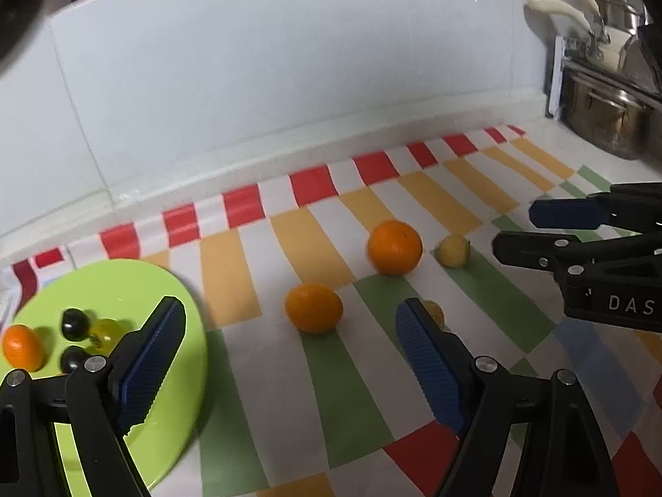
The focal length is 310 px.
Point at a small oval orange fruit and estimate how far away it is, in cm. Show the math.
Pixel: (314, 309)
Edges: (285, 308), (342, 308)
Size in pixels = 342 - 285 = 57 px
Physical size ≈ 3.5 cm
Depth = focal length · physical size / size in pixels = 310 · 3.5 / 57 = 19.0 cm
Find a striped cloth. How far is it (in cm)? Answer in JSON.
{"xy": [317, 433], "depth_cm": 13.9}
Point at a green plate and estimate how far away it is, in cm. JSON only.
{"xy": [125, 290], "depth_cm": 22.8}
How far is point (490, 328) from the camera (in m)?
0.166
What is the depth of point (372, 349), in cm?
17.6
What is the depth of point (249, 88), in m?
0.280
